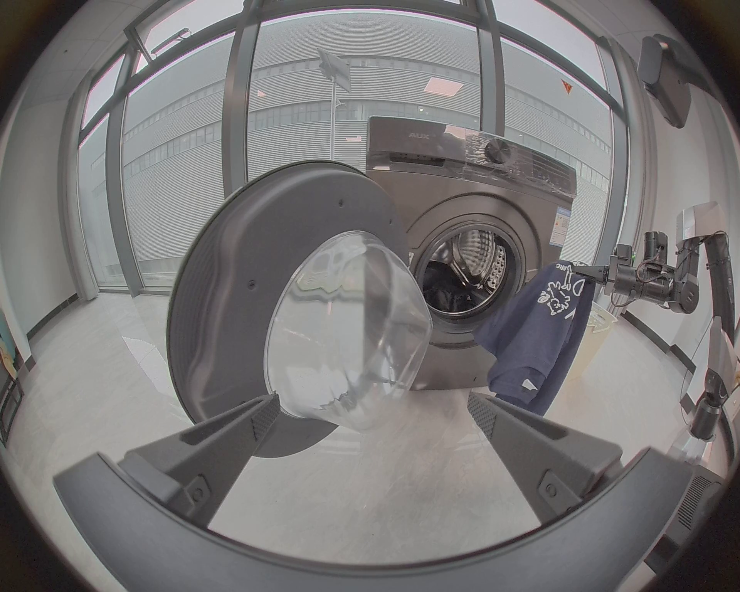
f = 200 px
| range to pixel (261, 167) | 39.7 inches |
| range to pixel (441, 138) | 13.6 inches |
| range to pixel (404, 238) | 15.1 inches |
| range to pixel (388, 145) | 13.9 inches |
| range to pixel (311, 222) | 7.2 inches |
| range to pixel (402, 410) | 25.5 inches |
